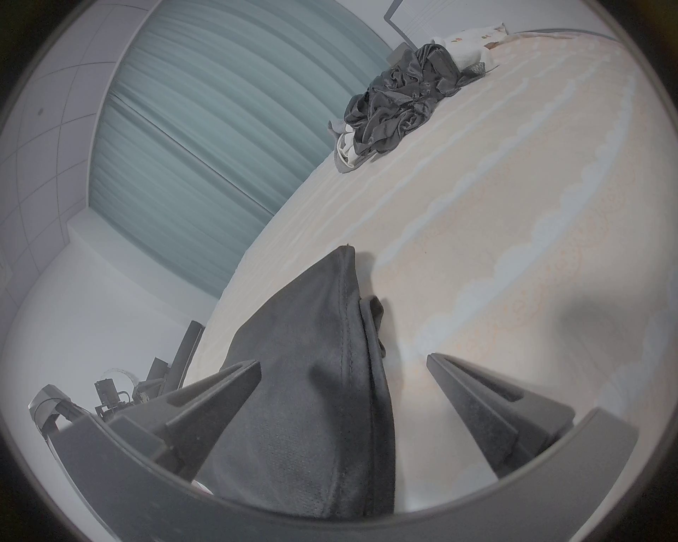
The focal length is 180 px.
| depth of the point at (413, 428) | 6 cm |
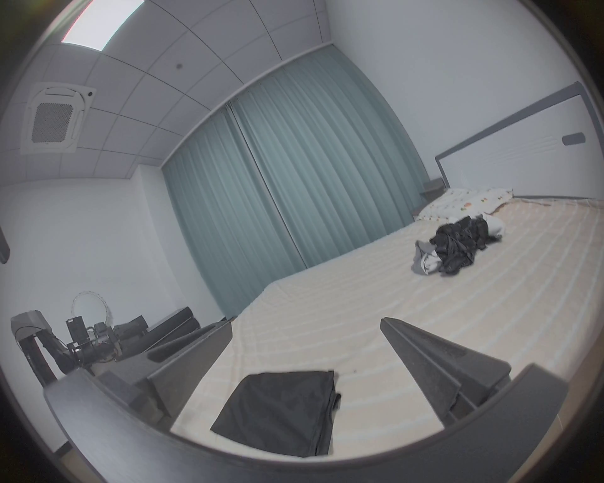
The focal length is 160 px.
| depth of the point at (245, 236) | 203 cm |
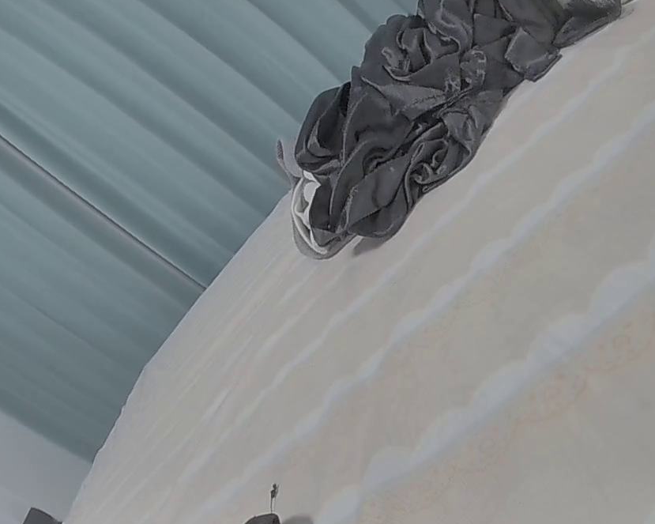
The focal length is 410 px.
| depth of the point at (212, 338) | 71 cm |
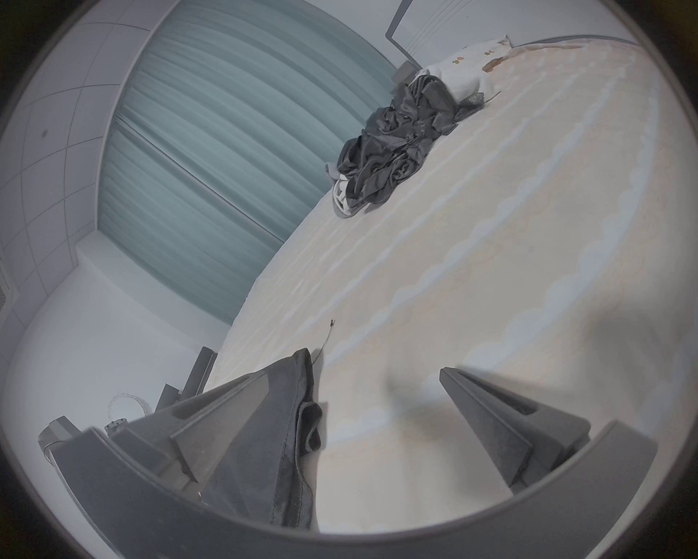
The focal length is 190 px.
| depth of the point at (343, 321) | 21 cm |
